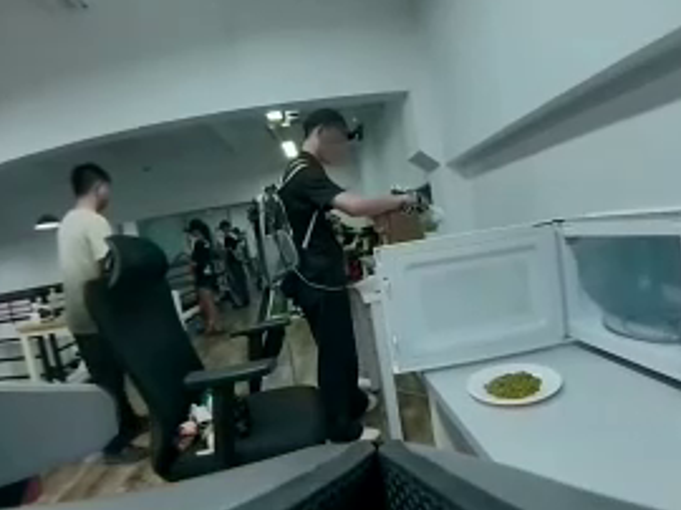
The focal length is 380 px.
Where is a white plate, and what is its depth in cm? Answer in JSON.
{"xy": [477, 382], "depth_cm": 62.2}
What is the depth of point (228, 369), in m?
0.94
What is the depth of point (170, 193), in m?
4.81
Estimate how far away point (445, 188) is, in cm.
301.6
